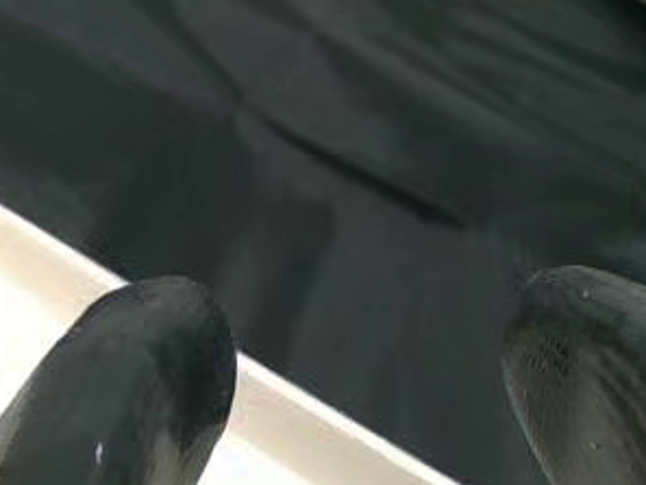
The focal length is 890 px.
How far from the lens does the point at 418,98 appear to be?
0.36 meters

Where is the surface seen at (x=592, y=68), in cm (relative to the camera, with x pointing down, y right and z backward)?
(-7.3, 11.3, -37.6)

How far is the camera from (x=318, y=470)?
207 mm

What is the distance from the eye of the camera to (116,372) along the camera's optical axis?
7.2cm

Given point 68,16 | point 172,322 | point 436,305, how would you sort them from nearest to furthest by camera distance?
point 172,322, point 436,305, point 68,16

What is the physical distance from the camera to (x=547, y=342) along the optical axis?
8.9 centimetres

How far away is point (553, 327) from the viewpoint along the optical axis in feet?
0.29

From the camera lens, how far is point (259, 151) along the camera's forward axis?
0.33 m

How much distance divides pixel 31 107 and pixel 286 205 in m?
0.11

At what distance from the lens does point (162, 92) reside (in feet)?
1.17

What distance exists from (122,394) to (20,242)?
0.653ft

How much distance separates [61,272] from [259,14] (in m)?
0.19

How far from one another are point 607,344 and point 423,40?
1.077ft

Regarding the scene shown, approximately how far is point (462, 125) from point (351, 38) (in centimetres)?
7.2

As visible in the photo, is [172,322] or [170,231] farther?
[170,231]

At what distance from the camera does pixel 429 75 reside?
37.3 centimetres

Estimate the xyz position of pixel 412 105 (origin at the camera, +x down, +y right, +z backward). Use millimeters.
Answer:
(-55, 35, -356)

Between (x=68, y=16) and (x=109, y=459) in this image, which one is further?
(x=68, y=16)

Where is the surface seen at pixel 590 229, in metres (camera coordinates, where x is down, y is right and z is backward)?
(-0.004, 0.093, -0.310)

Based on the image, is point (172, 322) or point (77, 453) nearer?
point (77, 453)

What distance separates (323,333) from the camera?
265 millimetres

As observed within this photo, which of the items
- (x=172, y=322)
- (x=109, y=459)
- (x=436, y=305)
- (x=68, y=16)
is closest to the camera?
(x=109, y=459)

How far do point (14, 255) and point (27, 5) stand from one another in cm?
17.1
